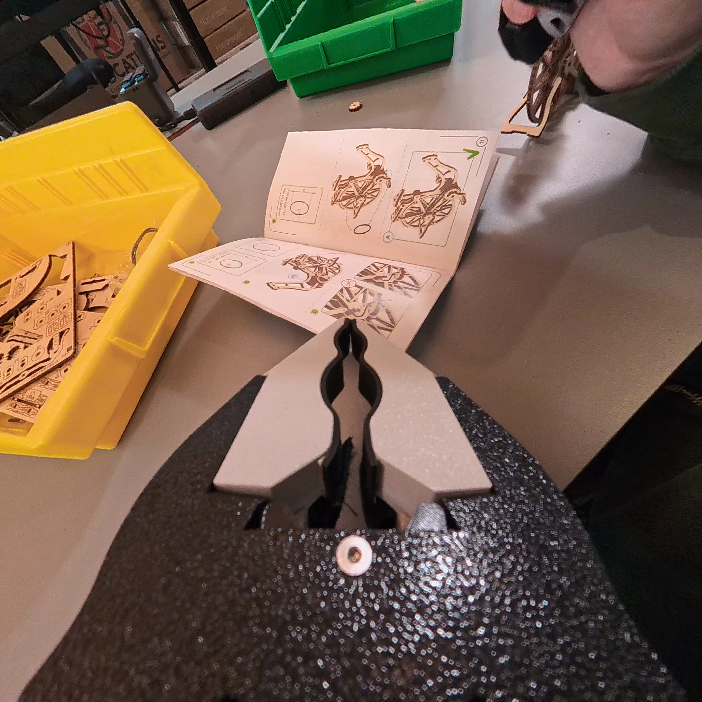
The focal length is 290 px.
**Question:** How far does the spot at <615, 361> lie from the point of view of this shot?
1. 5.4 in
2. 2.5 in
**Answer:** 1.

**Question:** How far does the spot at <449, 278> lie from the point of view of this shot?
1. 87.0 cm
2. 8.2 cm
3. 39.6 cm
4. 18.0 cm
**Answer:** 4.

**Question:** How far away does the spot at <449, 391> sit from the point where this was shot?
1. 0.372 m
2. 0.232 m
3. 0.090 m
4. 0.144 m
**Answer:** 3.

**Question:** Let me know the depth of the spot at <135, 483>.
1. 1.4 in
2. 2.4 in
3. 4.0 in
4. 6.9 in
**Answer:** 4.

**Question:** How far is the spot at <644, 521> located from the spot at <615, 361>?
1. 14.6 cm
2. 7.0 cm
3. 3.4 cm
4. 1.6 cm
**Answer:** 2.

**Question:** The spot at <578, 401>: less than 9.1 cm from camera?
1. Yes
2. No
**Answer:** 2.

